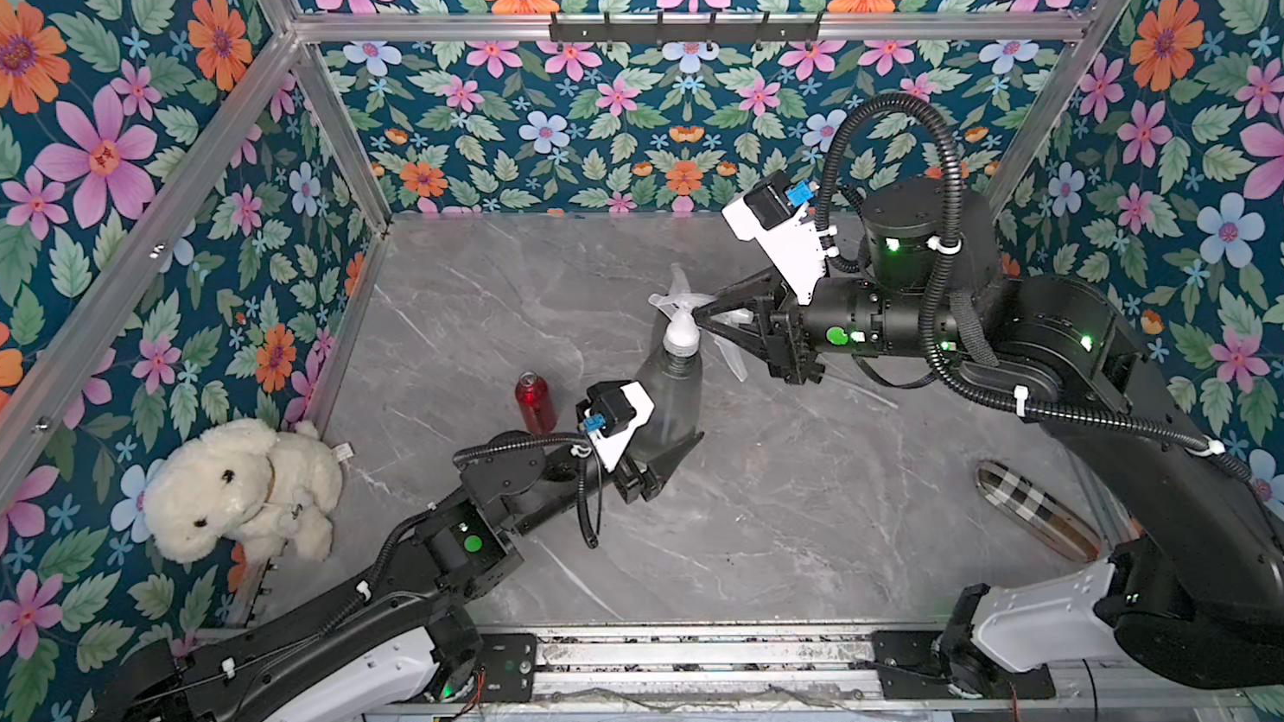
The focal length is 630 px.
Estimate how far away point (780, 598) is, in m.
0.81
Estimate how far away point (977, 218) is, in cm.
36.0
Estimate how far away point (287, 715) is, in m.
0.51
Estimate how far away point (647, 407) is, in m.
0.57
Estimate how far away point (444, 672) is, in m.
0.65
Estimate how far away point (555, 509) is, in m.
0.60
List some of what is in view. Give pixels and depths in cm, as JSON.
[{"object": "small red object", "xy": [533, 392], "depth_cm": 88.0}, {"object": "metal base rail", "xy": [514, 665], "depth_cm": 75.2}, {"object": "cream plush teddy bear", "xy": [267, 492], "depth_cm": 77.0}, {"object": "striped oblong case", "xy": [1001, 484], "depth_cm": 86.1}]
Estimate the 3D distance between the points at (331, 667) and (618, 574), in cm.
40.8
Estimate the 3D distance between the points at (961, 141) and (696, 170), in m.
0.48
